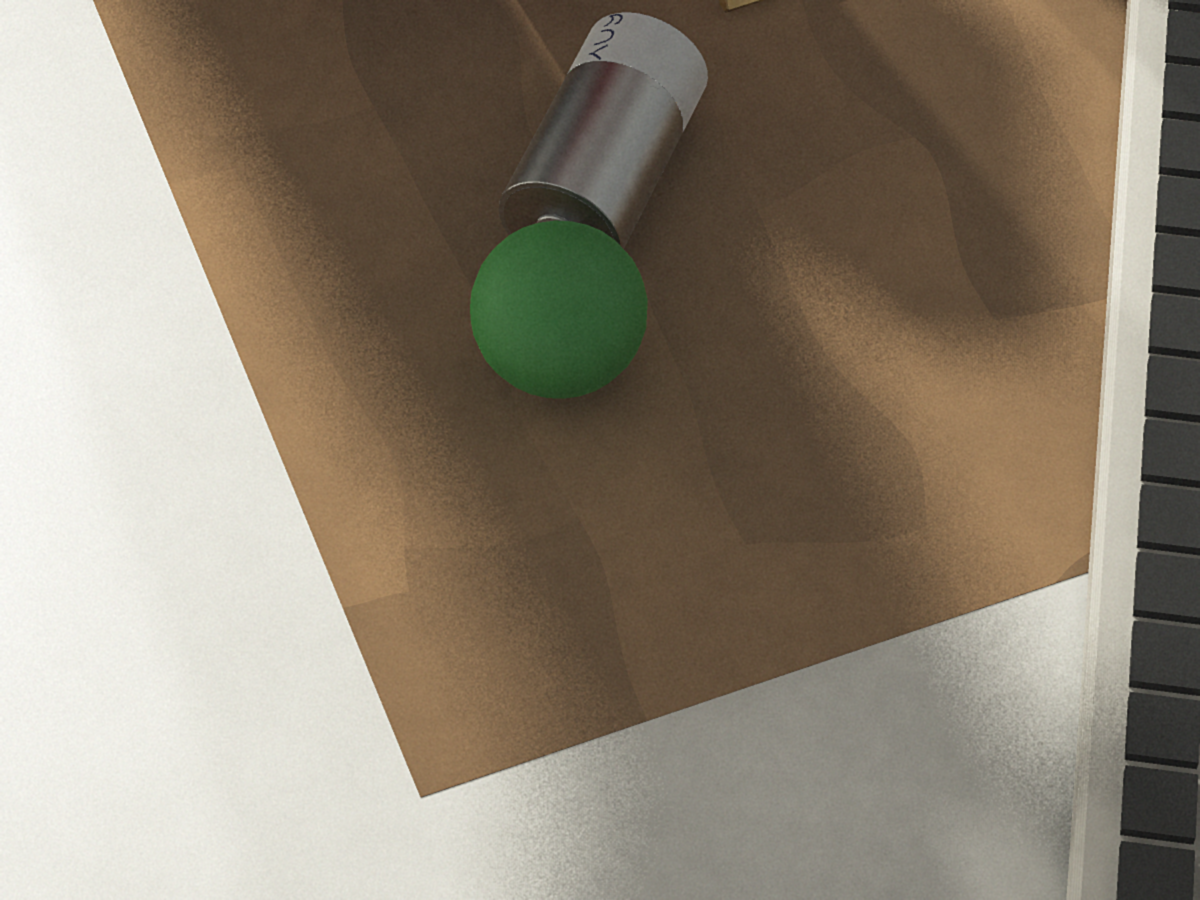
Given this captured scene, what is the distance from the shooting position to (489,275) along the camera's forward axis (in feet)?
2.507

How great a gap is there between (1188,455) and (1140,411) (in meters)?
0.018

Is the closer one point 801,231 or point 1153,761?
point 1153,761

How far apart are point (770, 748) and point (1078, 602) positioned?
8.3 cm

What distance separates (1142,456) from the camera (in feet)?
2.493

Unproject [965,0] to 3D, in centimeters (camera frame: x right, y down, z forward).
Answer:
(9.8, -12.1, 86.4)

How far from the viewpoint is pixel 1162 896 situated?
2.268ft

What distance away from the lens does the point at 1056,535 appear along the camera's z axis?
2.510 feet

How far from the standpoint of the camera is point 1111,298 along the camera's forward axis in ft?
2.595

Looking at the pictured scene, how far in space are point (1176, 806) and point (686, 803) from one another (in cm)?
10.8

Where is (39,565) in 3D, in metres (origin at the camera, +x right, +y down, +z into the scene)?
(-0.132, 0.027, 0.758)

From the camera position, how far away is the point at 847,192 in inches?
32.50

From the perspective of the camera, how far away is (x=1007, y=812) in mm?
722

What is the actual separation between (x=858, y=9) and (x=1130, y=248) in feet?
0.369

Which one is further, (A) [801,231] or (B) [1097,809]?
(A) [801,231]

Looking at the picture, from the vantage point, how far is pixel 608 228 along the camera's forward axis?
2.586ft

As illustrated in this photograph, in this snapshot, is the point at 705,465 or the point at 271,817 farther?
the point at 705,465
